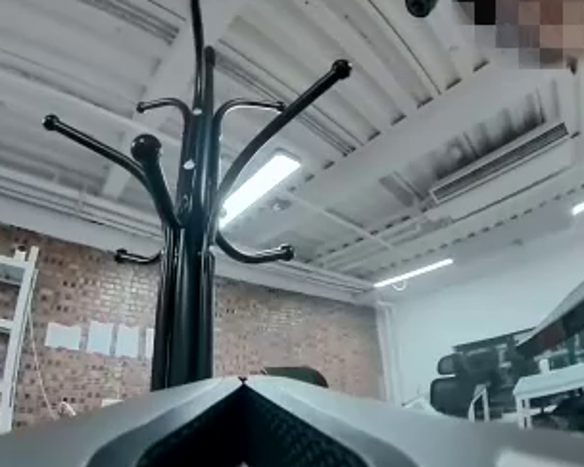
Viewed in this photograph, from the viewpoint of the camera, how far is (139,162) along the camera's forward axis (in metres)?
0.179

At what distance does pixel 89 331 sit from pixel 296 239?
2764mm

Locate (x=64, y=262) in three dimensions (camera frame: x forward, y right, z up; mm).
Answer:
(2144, -2057, -273)

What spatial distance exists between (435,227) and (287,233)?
1.826 metres

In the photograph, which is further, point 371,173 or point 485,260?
point 485,260

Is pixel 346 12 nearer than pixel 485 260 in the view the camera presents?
Yes

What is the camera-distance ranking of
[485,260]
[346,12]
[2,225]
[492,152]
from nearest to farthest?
[346,12] < [2,225] < [492,152] < [485,260]

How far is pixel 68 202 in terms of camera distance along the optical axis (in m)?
2.093

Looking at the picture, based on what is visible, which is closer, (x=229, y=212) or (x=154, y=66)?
(x=154, y=66)

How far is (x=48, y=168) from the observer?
84.34 inches

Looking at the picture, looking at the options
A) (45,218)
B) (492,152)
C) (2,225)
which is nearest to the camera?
(2,225)

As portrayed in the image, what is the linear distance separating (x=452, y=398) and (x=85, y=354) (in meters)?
3.133

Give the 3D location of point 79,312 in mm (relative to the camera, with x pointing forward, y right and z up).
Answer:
(2103, -1855, -720)

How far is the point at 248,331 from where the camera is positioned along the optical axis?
11.318ft

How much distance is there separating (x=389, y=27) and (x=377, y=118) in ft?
2.457

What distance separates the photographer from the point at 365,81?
75.07 inches

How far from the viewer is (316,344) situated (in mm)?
4214

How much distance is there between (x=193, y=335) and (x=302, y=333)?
410.7cm

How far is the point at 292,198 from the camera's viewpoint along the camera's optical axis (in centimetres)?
236.0

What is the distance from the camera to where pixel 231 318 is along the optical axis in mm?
3336

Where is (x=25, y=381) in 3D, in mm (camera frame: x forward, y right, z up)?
(1565, -2053, -1216)

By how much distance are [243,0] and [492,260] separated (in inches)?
184.12

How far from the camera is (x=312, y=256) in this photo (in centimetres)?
437.3
